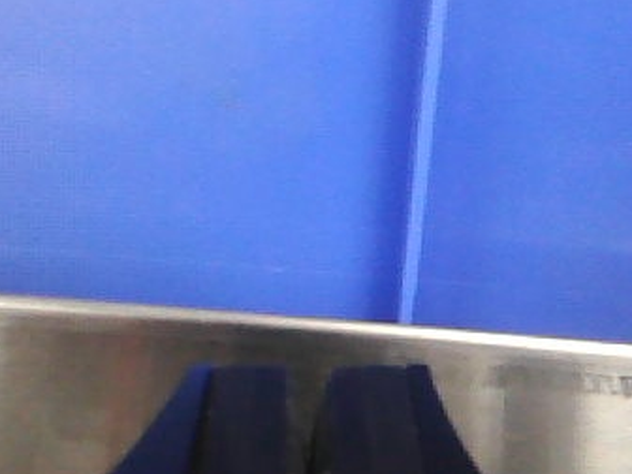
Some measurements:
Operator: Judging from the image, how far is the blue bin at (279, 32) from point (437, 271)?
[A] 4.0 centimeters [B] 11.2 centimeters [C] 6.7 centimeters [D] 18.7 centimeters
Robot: C
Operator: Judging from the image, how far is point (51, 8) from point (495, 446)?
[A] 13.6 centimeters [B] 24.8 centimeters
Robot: A
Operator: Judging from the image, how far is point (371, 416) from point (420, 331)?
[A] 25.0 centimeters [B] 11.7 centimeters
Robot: B
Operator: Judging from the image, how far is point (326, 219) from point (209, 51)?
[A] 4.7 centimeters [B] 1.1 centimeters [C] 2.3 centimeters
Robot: A
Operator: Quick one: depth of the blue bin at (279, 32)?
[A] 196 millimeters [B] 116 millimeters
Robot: A
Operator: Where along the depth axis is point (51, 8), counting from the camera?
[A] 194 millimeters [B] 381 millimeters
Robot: A
